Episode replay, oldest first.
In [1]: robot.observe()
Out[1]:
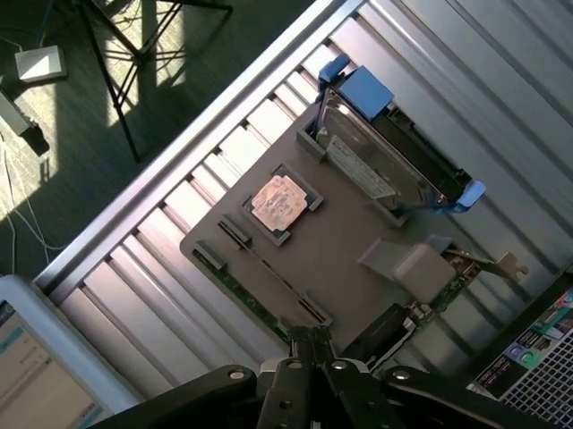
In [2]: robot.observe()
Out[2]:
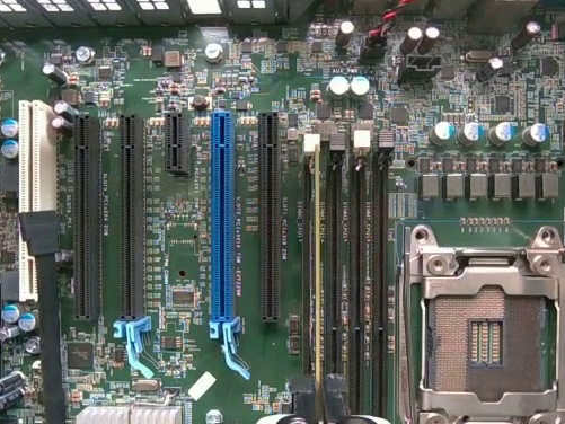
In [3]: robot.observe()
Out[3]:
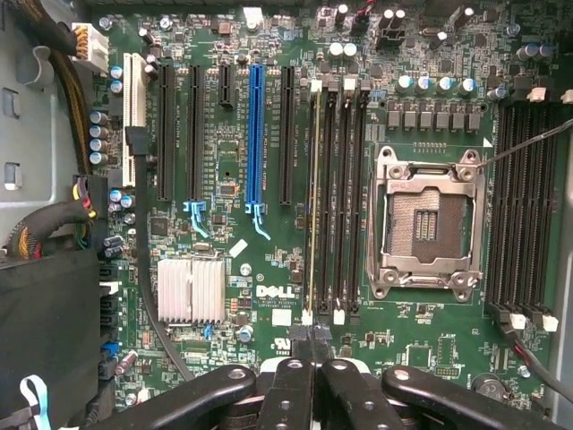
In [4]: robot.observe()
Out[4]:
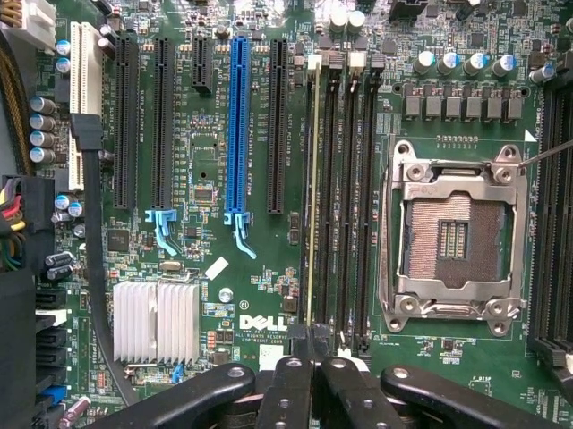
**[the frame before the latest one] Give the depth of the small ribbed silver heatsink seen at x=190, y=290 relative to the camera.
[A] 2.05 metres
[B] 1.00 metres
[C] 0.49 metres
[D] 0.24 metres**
D

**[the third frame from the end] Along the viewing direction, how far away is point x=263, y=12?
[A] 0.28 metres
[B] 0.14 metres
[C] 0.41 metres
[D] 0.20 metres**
D

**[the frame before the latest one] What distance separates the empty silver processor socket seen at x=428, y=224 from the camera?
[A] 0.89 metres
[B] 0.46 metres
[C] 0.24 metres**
C

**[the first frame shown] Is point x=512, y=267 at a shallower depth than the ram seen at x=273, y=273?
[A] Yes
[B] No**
A

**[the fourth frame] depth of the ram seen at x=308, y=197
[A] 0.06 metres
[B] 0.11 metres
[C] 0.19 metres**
C

